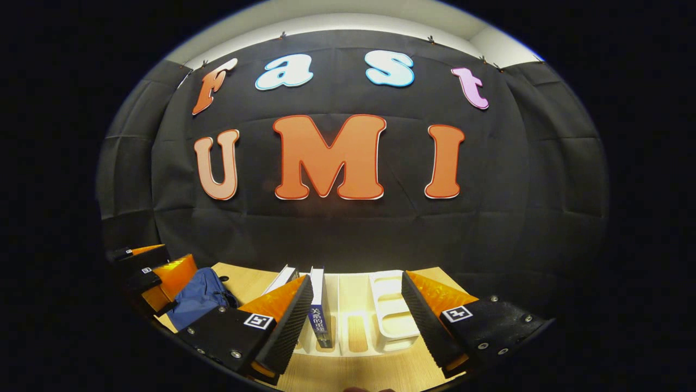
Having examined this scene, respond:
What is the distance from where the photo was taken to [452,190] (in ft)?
1.93

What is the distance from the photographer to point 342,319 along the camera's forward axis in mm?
424

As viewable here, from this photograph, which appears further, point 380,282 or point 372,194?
point 372,194

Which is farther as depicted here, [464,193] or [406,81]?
[464,193]

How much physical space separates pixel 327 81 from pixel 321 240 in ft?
2.20

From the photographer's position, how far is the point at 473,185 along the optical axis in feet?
1.91

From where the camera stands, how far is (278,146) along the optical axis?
1.746 ft

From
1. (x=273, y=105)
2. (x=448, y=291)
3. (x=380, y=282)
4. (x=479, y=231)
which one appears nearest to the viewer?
(x=448, y=291)

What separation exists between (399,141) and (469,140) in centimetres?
31.2

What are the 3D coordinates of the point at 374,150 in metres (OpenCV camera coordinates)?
(0.082, -0.182, 0.536)

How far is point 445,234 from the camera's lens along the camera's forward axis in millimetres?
640

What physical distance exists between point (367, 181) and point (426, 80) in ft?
1.72

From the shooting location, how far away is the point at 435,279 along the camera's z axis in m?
0.61

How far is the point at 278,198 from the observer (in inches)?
22.89

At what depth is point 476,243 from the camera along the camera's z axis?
2.156 ft

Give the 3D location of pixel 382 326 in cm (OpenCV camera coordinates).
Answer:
(6.7, 28.8, 25.9)

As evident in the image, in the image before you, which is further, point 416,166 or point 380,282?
point 416,166

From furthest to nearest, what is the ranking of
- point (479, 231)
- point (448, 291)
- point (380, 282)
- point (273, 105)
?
point (479, 231) > point (273, 105) > point (380, 282) > point (448, 291)

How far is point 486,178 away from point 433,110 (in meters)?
0.40

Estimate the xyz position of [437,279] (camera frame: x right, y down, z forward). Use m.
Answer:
(0.380, 0.383, 0.604)

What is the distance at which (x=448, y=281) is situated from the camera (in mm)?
576

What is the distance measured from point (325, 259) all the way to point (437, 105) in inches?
32.18

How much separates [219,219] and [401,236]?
764 millimetres
